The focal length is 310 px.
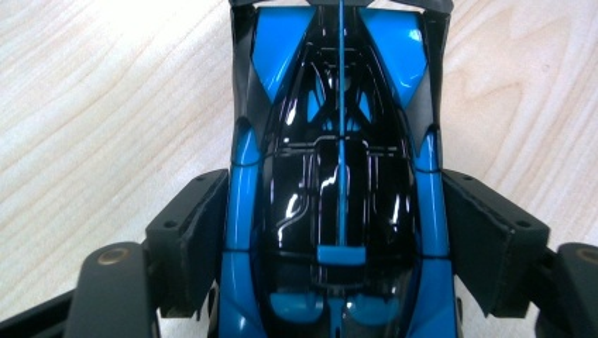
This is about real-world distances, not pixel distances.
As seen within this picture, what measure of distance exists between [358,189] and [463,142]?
68mm

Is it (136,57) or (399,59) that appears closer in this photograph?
(399,59)

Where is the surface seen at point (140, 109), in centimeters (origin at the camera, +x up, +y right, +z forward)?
(2.4, -6.4, 12.2)

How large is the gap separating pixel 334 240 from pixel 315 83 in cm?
4.0

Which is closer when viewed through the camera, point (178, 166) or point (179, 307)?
point (179, 307)

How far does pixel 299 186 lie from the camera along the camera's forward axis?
7.6 centimetres

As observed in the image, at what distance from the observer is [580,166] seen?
0.116 metres

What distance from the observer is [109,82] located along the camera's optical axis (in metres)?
0.125

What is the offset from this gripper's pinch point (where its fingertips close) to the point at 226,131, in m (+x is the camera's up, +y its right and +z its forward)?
(0.022, -0.038, 0.006)

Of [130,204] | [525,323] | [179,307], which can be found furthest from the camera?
[130,204]

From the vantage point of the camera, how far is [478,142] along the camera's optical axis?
0.118 m

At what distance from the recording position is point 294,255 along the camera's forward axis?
7.3cm

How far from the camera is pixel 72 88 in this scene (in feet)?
0.407

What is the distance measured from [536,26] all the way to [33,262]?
220mm

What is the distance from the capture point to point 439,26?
0.283 feet

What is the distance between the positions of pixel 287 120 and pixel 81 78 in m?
0.101

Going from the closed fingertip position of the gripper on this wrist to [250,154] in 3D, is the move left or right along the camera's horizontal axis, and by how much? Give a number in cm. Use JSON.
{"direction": "left", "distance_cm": 2.2}

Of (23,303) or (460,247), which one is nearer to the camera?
(460,247)

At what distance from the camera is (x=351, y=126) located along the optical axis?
0.254ft

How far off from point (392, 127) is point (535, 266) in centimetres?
4.2

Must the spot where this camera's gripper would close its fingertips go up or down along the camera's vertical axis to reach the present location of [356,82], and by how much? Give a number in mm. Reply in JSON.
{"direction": "up", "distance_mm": 30}

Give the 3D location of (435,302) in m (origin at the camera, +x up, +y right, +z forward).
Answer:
(-0.031, 0.032, 0.072)

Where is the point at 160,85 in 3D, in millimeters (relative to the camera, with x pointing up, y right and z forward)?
(35, -57, 125)

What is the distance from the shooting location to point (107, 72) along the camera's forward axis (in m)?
0.126

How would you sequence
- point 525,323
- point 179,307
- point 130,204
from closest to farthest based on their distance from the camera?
point 179,307 → point 525,323 → point 130,204

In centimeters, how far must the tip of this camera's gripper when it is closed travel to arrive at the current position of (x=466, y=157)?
5.6

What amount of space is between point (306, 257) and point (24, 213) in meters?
0.109
